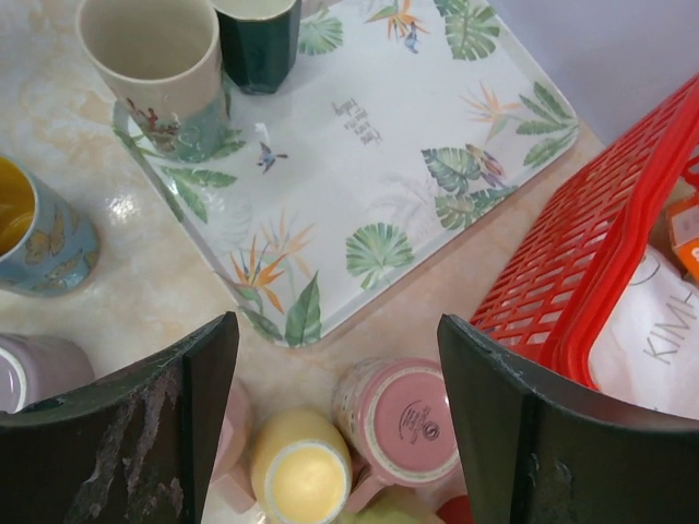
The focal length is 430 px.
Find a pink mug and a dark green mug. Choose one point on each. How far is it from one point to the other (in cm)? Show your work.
Pink mug: pixel (389, 401), depth ≈ 29.2 cm
Dark green mug: pixel (258, 30), depth ≈ 34.3 cm
Offset across the image ≈ 30.1 cm
Depth offset = 34.3 − 29.2 = 5.1 cm
Straight-line distance = √(offset across the image² + depth offset²) = √(30.1² + 5.1²) = 30.5 cm
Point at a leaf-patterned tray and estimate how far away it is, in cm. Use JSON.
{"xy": [413, 114], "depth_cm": 47.3}
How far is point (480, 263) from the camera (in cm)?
45.6
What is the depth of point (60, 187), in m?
0.392
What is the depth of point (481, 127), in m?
0.488
